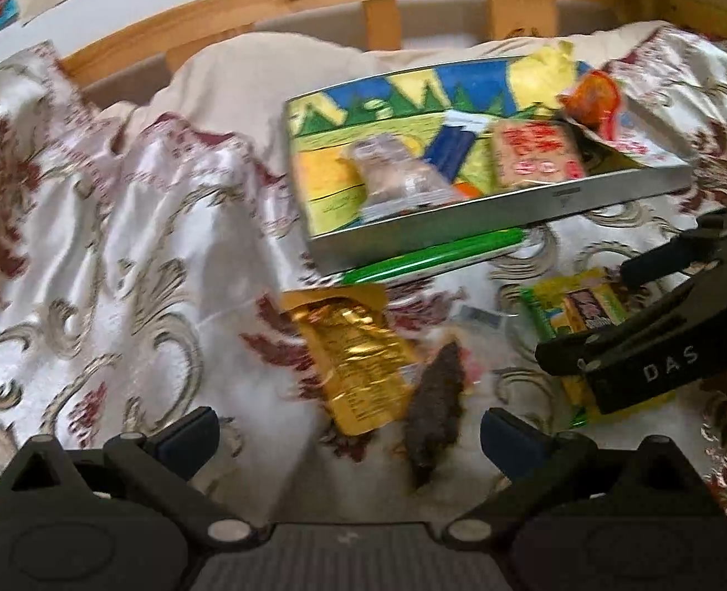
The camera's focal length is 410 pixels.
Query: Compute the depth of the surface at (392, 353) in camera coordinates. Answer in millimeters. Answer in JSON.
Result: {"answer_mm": 218}
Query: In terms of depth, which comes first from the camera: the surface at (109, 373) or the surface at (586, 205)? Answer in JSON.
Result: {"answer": "surface at (109, 373)"}
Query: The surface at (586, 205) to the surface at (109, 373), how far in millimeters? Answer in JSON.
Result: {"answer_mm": 348}
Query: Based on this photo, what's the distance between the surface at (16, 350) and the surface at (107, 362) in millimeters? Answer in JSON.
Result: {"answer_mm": 68}
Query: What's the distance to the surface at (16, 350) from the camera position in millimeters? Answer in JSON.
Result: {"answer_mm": 191}
